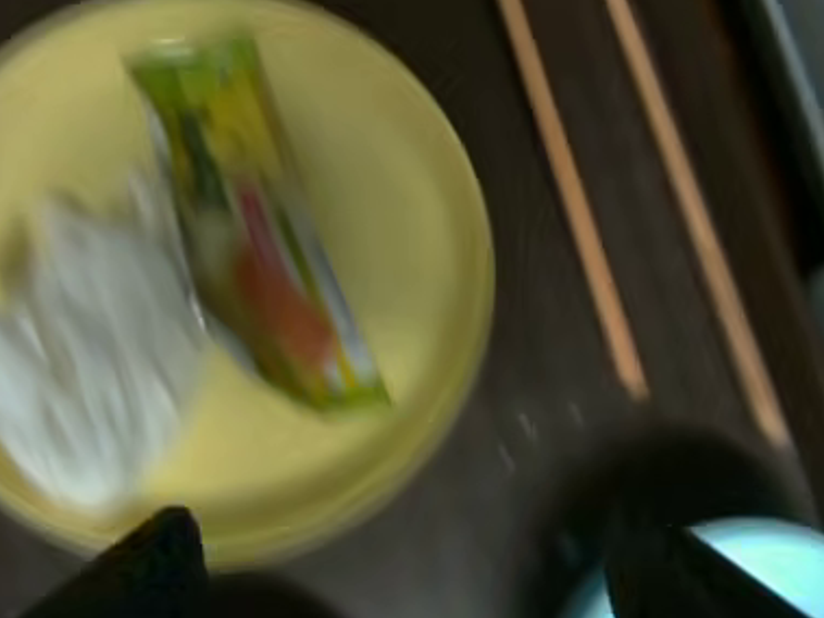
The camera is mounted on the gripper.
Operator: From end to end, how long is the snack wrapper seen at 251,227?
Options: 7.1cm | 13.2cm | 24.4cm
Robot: 13.2cm
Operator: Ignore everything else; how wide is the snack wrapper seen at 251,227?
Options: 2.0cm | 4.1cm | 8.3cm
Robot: 4.1cm
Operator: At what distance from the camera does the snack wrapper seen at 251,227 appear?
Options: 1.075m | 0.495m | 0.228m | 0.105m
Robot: 0.228m
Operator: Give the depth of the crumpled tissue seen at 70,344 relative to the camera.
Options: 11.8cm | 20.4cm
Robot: 20.4cm
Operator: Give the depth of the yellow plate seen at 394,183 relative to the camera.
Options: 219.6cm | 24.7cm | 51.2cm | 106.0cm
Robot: 24.7cm
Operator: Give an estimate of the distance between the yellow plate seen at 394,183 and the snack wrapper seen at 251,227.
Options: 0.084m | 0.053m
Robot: 0.053m
